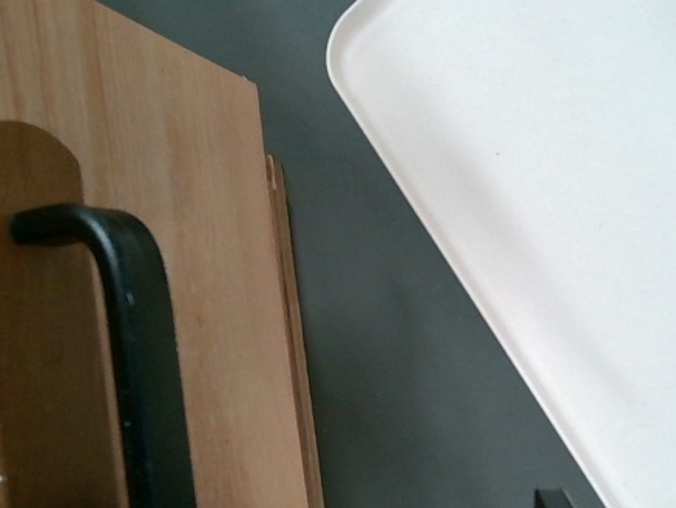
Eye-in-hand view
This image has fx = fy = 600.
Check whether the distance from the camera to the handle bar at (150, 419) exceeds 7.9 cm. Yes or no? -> yes
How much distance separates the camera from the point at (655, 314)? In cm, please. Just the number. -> 31.7
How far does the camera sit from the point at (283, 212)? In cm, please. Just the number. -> 42.4
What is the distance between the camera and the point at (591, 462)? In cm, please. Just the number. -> 32.9
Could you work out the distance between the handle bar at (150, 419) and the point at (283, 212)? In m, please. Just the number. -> 0.310
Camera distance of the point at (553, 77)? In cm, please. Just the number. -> 34.7
